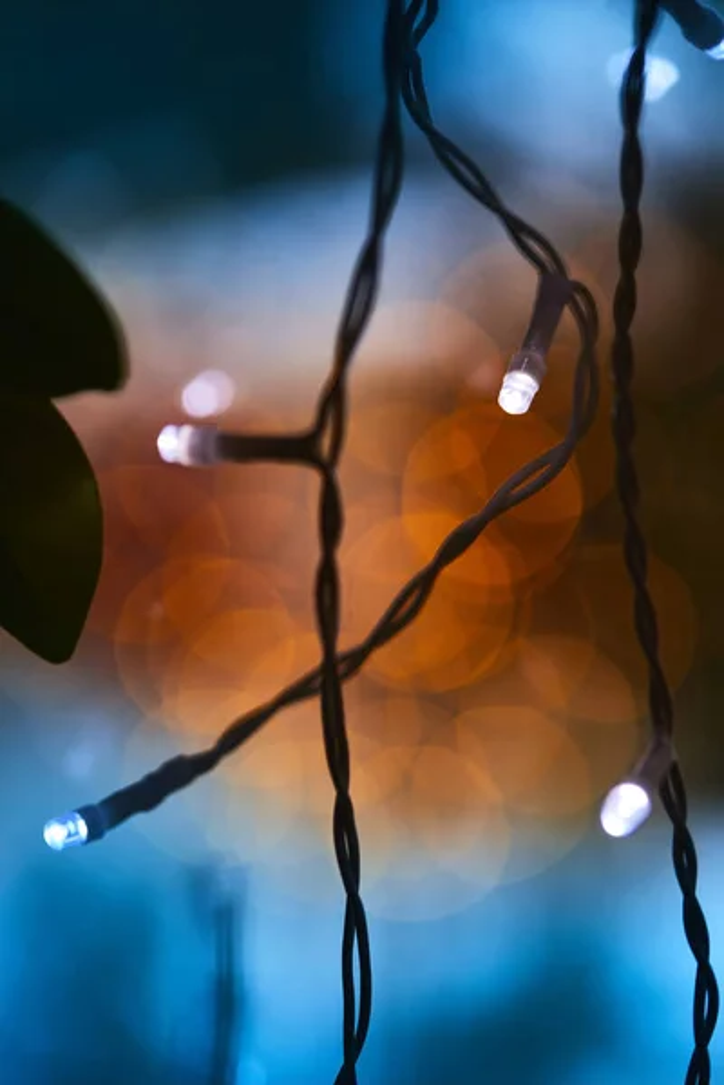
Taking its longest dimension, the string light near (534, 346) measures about 3 cm.
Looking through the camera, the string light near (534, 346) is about 25 cm away.
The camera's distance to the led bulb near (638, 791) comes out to 23 cm.
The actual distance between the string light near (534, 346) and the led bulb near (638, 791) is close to 8 cm.
